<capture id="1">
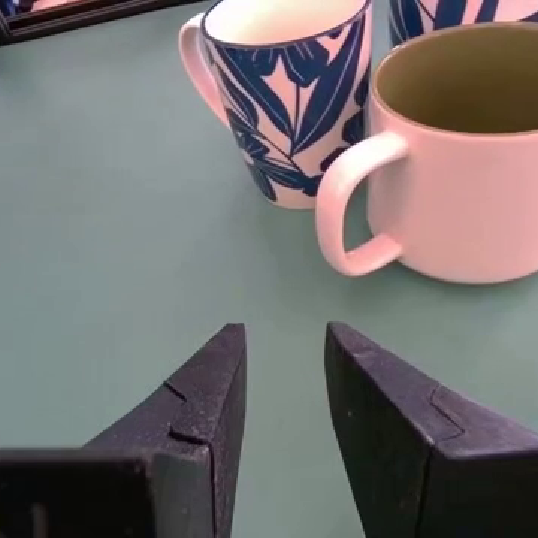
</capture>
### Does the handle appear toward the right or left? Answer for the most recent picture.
right

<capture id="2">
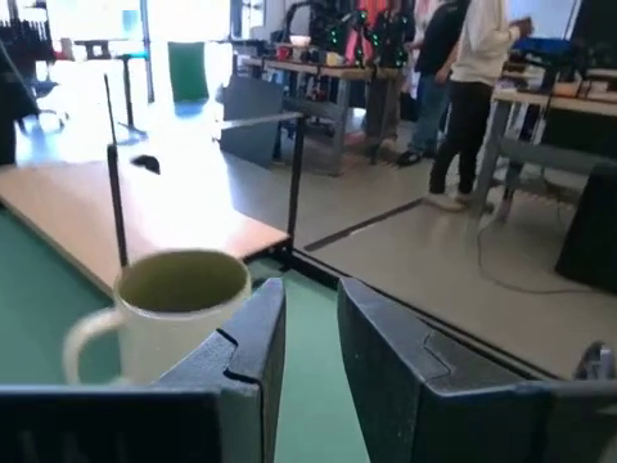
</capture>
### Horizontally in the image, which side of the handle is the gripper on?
right

